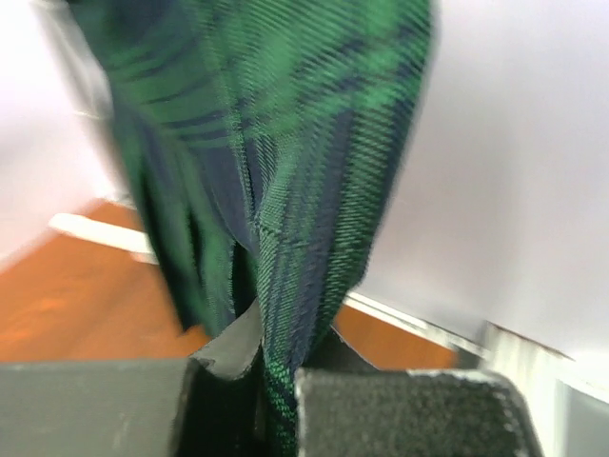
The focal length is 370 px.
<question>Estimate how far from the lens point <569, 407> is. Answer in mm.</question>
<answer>approximately 438 mm</answer>
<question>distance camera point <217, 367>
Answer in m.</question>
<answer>approximately 0.070 m</answer>
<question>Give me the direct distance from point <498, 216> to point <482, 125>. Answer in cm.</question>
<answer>approximately 10.8 cm</answer>
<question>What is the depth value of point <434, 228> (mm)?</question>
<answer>approximately 445 mm</answer>
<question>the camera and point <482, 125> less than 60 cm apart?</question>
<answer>yes</answer>
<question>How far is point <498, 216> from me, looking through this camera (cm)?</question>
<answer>approximately 39.7 cm</answer>
